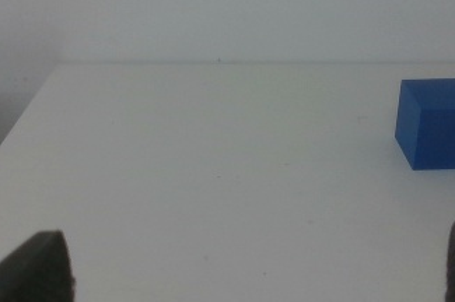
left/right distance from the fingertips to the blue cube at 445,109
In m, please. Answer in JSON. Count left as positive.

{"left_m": -0.136}

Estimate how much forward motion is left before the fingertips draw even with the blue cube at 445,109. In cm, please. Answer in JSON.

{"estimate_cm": 31.0}

